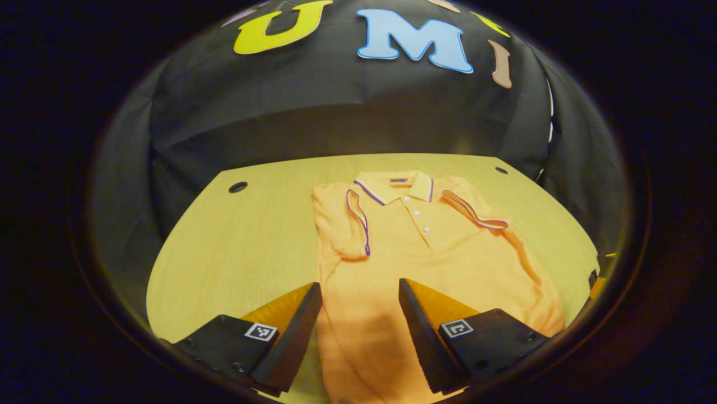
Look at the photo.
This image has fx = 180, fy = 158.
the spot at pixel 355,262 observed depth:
0.22 metres
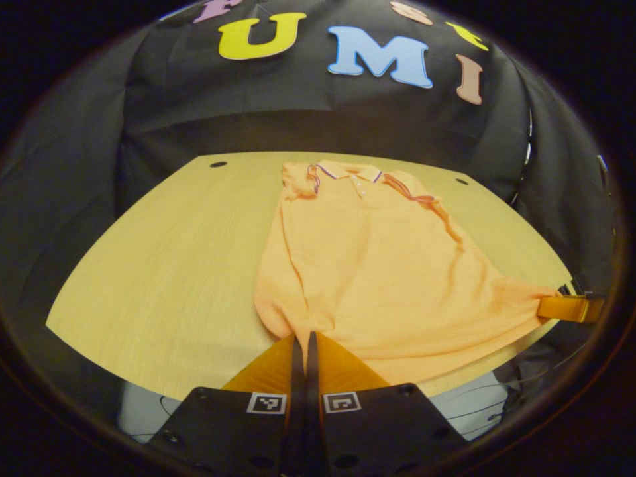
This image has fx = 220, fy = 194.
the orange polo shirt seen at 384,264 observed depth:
0.27 metres
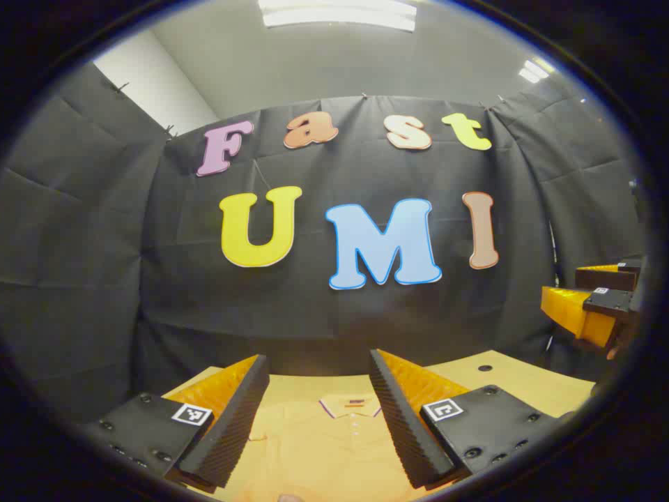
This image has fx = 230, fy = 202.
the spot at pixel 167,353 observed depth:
0.71 metres
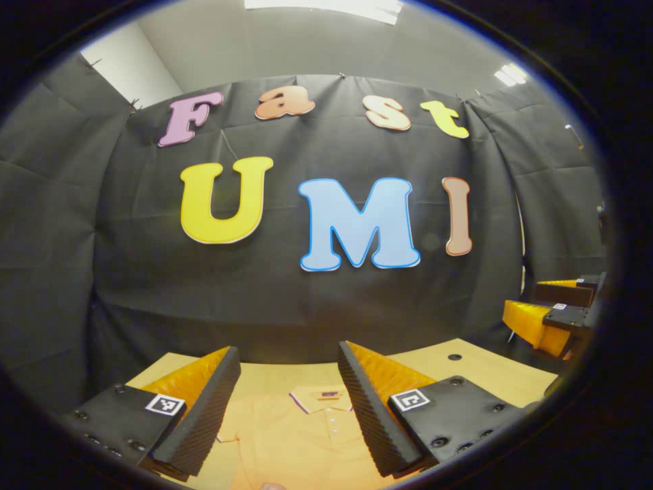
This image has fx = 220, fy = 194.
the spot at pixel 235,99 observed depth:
0.76 metres
